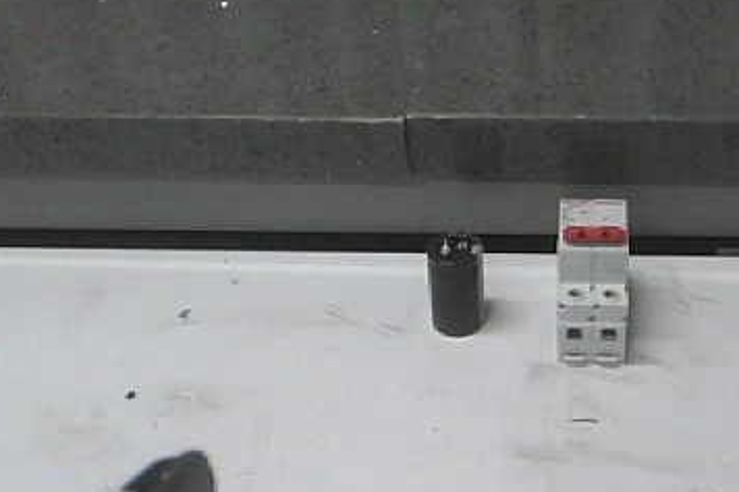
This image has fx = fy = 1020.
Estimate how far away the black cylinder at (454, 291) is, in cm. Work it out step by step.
True size ≈ 5.6 cm
Endpoints: (454, 233), (454, 335)
Size in the image = 335 - 233 = 102 px
Distance = focal length * true size / size in the image = 1020 * 5.6 / 102 = 56.0 cm
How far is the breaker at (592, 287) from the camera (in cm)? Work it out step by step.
True size ≈ 8.3 cm
Endpoints: (592, 200), (592, 362)
Size in the image = 362 - 200 = 162 px
Distance = focal length * true size / size in the image = 1020 * 8.3 / 162 = 52.3 cm
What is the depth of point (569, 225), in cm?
50.8
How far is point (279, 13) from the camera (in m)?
0.665
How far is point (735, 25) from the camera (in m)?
0.625
